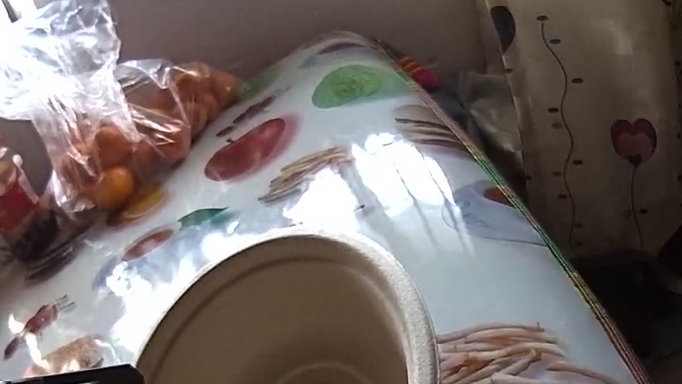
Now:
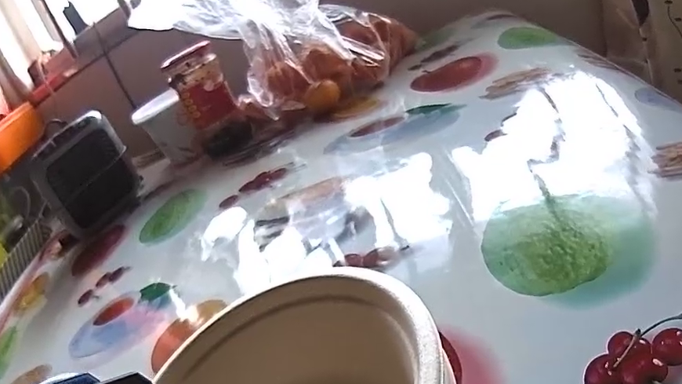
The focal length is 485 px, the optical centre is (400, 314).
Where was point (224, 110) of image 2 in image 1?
[23, 211]
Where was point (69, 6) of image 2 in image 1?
out of view
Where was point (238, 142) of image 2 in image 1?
[41, 246]
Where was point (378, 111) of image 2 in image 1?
[159, 214]
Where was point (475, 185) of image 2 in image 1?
out of view
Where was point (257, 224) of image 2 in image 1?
out of view
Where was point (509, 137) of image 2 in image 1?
hidden
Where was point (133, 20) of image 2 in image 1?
out of view
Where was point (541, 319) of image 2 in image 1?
out of view
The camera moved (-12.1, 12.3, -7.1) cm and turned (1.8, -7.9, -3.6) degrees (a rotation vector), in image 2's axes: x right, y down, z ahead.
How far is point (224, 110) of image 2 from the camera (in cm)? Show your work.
In image 1: (23, 211)
Lens distortion: too large to triangulate
Estimated depth ≈ 50.0 cm
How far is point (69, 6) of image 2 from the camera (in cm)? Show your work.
In image 1: out of view, so can't triangulate
Estimated depth ≈ 58.7 cm
